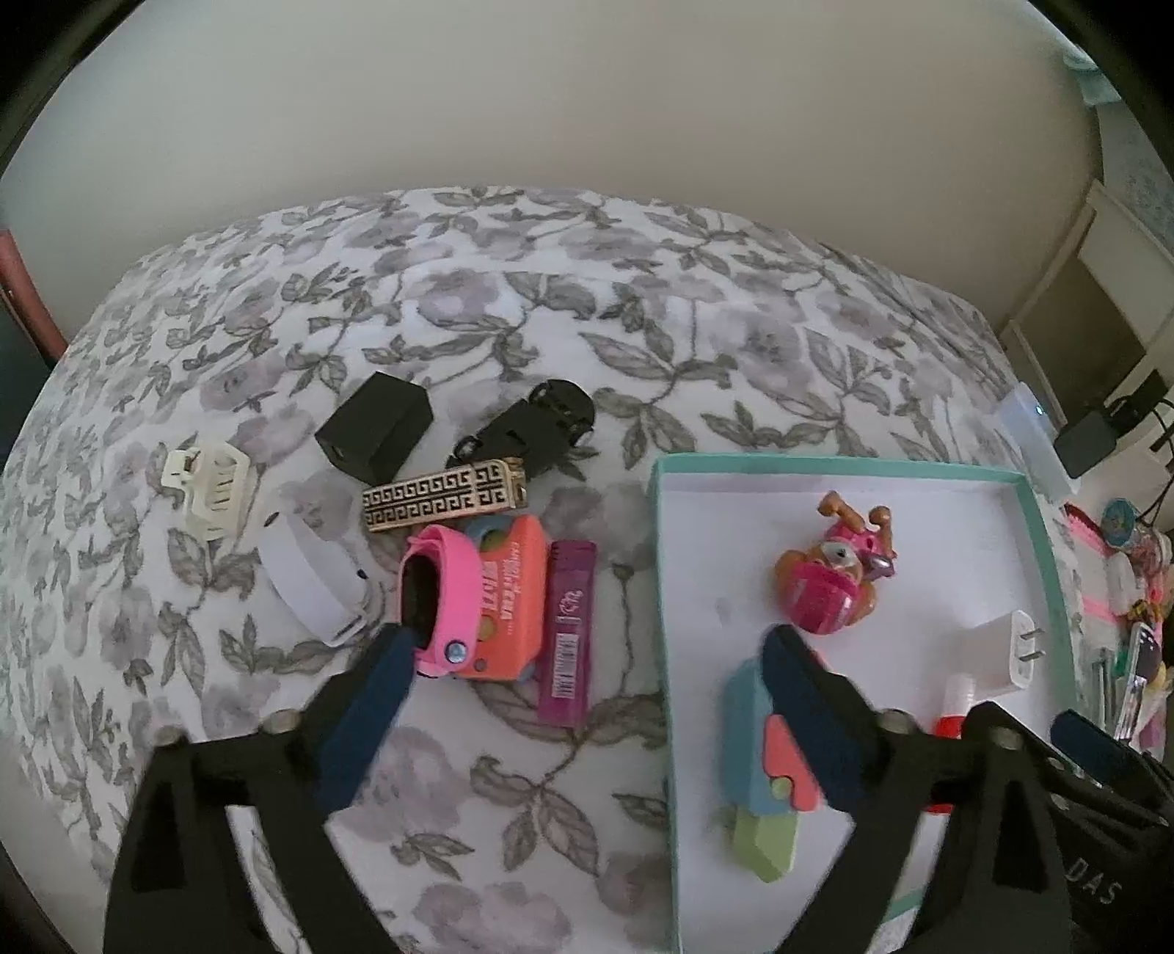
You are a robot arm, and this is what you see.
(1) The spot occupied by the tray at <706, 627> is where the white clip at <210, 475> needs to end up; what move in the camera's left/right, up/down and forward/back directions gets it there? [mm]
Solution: 253 mm right, 69 mm down and 7 mm forward
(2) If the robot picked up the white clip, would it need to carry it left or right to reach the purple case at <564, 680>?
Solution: right
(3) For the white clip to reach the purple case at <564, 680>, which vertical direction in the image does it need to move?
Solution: down
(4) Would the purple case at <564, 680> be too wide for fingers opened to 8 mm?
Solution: yes
